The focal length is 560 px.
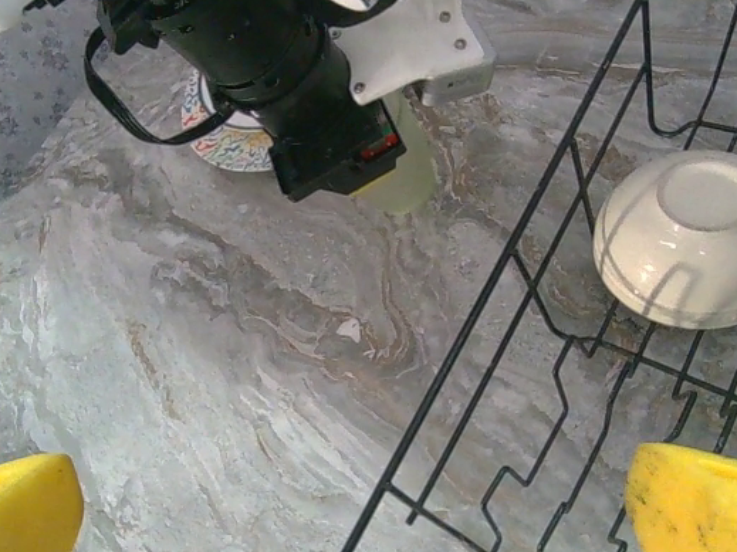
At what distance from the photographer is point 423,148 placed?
1.391 feet

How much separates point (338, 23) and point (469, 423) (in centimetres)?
27.0

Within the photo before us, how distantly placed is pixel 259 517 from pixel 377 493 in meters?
0.171

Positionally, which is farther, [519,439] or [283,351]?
[283,351]

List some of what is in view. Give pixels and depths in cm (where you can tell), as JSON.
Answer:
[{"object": "black wire rack", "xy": [572, 195]}, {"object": "pale bowl", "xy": [697, 240], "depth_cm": 30.6}]

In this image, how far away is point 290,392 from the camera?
43.8cm

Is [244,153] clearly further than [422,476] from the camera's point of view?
Yes

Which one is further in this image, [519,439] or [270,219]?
[270,219]

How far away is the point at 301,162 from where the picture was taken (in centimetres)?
28.9

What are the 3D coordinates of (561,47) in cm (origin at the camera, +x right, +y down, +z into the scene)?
(17.5, -20.8, 50.3)

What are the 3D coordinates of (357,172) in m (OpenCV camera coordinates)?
(-0.006, -0.055, 0.293)

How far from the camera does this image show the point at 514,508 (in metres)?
0.356

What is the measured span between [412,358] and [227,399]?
157mm

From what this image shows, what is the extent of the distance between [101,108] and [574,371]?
638mm

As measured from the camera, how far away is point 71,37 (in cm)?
74.8

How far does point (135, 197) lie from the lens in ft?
1.951

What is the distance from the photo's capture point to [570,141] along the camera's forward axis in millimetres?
323

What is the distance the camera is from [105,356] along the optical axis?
1.679ft
